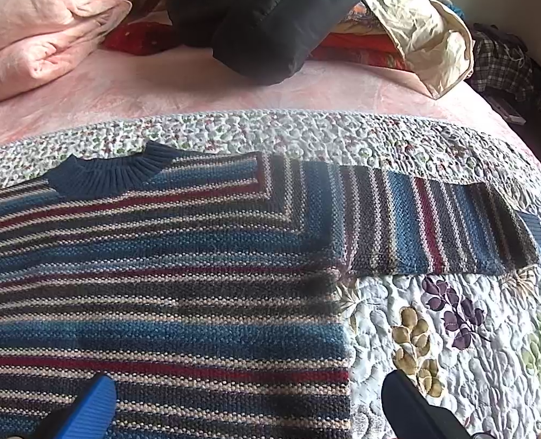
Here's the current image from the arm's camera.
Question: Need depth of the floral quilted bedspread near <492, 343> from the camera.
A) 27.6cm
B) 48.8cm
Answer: A)

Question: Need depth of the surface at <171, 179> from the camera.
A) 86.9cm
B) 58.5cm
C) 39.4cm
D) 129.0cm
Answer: C)

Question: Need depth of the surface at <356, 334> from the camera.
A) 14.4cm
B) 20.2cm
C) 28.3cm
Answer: C)

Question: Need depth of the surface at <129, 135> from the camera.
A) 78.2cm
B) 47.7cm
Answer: B)

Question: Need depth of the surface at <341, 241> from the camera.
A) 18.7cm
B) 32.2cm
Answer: B)

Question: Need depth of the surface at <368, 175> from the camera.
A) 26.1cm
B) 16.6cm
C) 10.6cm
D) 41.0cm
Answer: D)

